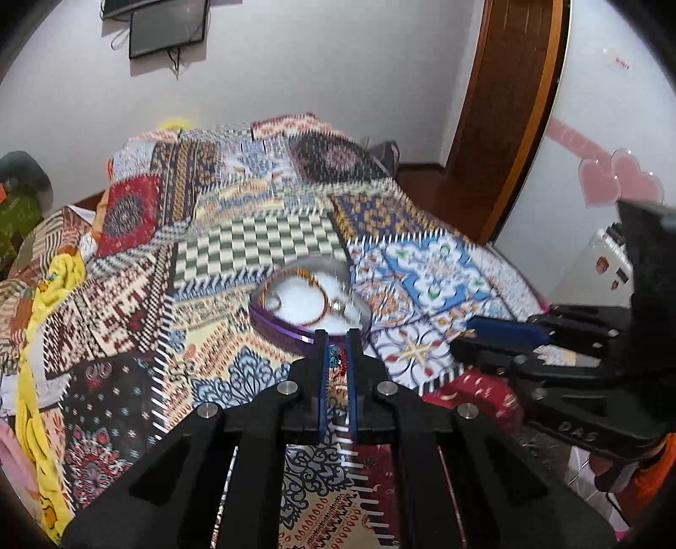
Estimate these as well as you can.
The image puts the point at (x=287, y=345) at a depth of 0.198 m.
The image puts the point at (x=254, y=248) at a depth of 0.286 m.
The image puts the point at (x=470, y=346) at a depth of 0.136 m.
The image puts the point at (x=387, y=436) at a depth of 0.065 m.
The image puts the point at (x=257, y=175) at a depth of 0.570 m.
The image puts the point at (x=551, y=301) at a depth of 0.872 m.
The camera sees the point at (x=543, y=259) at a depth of 0.896 m.
